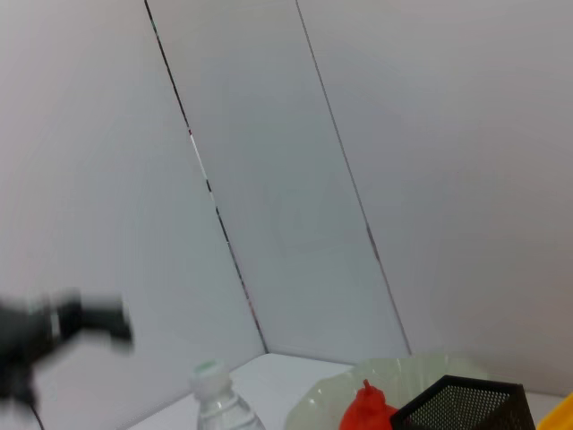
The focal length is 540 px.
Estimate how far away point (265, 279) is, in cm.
98.6
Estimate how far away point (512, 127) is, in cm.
51.6
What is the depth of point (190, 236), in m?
1.013
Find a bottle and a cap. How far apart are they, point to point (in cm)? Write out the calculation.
Bottle: pixel (224, 411), depth: about 44.2 cm
Cap: pixel (209, 378), depth: about 43.8 cm
Difference in the image plane: about 3.0 cm
Depth difference = 44.2 - 43.8 = 0.4 cm
Straight-line distance = sqrt(difference in the image plane^2 + depth difference^2) = sqrt(3.0^2 + 0.4^2) = 3.0 cm
